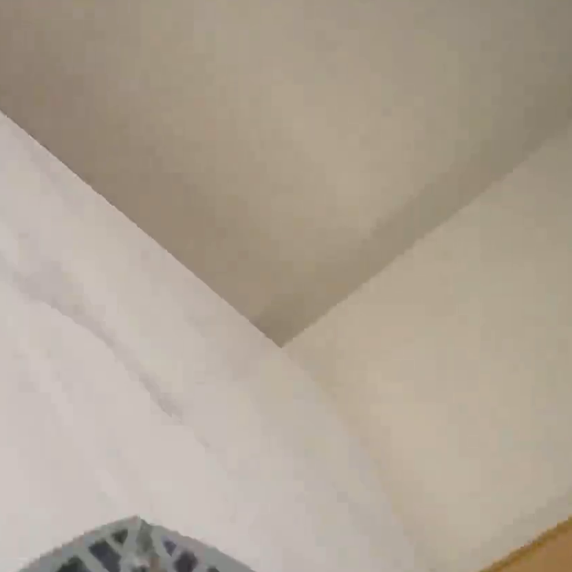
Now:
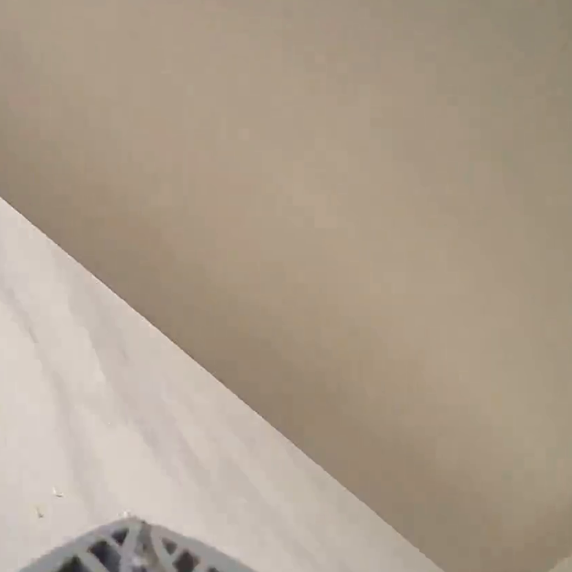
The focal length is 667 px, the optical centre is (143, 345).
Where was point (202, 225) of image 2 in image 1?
out of view
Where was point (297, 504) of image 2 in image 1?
[1, 184]
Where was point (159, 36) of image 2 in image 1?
out of view
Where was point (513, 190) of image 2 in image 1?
out of view
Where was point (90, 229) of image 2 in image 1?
out of view
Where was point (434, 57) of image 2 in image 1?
out of view
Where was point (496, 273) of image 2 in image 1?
out of view
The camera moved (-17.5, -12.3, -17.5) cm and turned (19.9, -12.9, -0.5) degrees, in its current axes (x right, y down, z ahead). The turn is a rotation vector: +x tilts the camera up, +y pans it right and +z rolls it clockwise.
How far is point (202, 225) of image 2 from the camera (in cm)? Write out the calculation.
Match in image 1: out of view, so can't triangulate
Depth: about 101.7 cm
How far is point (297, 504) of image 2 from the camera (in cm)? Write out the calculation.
Match in image 1: (1, 184)
Lens distortion: small
With the camera's turn undone = (1, 184) rotated by (-19.9, 12.9, 0.5) degrees = (156, 420)
Disparity in x = 156 - 297 = -141 px
Pixels from centre = 156 - 143 = 13 px
Depth = (focal length * move right - pixels from centre * move ahead) / disparity = (667 * (-17.5) - 13 * (-17.5)) / (-141) = (-11672.5 - (-227.5)) / (-141) = -11445 / (-141) = 81.2 cm
